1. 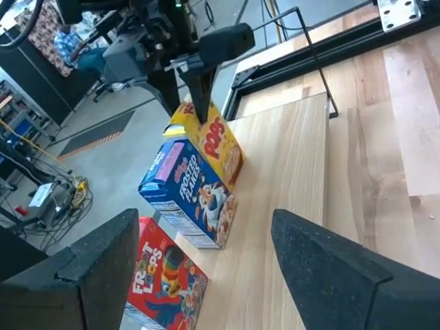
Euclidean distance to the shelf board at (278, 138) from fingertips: 36 cm
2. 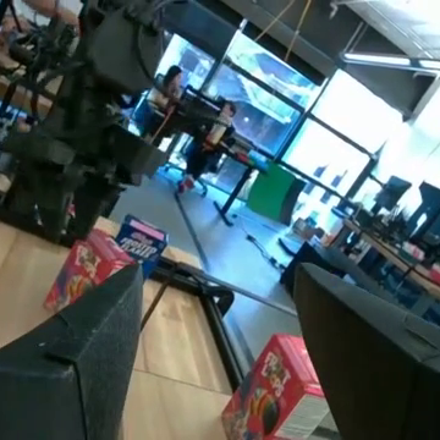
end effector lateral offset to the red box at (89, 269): 13 cm to the left
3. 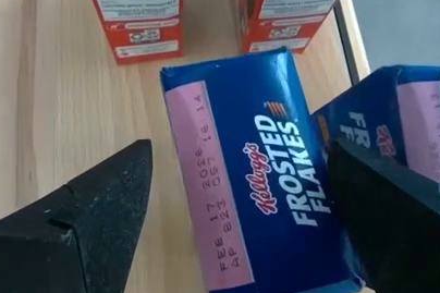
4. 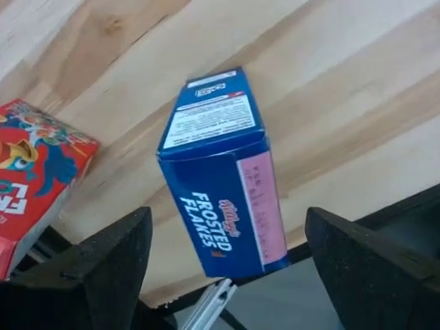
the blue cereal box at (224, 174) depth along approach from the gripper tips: 1 cm
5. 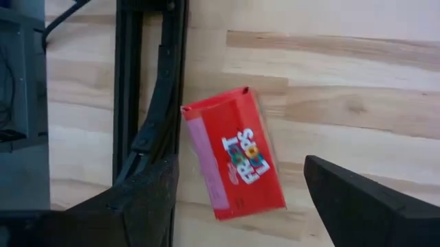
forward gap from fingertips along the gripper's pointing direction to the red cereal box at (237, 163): 1 cm
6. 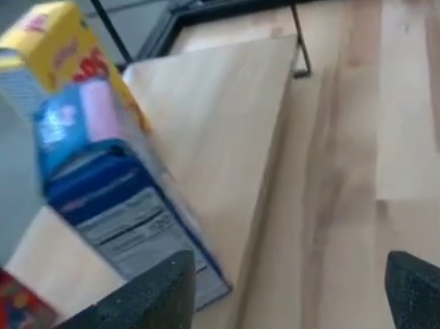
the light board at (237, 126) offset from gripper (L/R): 2 cm to the left
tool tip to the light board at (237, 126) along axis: 25 cm
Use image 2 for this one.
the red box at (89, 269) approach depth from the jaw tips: 33 cm
